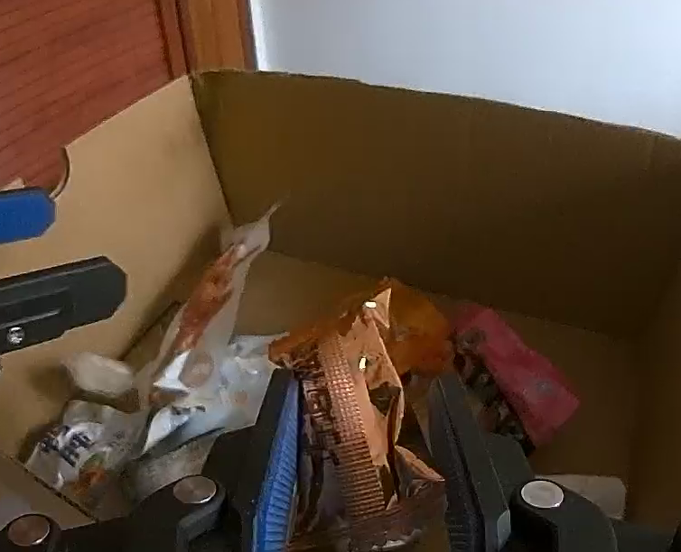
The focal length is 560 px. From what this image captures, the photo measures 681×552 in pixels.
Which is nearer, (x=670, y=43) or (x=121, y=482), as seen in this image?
(x=121, y=482)

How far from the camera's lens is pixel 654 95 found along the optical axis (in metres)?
1.49

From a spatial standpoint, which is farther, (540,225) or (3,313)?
(540,225)

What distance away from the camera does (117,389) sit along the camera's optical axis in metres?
0.26

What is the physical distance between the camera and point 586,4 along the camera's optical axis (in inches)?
56.13

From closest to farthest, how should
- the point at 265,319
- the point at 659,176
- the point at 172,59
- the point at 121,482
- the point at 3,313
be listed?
the point at 3,313 < the point at 121,482 < the point at 659,176 < the point at 265,319 < the point at 172,59

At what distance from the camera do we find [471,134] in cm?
25.7

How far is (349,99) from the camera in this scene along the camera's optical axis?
0.28m

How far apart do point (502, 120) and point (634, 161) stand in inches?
2.57

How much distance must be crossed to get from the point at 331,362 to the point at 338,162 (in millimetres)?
206

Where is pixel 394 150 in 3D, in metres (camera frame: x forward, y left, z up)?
(0.280, -0.027, 0.065)

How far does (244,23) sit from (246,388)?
1.98 m

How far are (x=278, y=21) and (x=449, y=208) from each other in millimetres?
1964

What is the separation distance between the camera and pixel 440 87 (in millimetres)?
1846

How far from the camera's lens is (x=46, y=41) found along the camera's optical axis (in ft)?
2.44

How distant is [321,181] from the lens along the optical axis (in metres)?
0.31

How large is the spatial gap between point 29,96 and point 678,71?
1698 millimetres

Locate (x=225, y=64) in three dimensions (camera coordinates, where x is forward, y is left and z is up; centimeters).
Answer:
(188.7, 42.4, 76.2)

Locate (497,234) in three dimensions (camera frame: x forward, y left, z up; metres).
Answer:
(0.281, -0.081, 0.021)

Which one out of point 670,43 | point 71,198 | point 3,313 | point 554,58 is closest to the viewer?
point 3,313

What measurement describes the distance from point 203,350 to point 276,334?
0.191 ft

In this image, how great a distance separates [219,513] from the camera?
0.07 meters
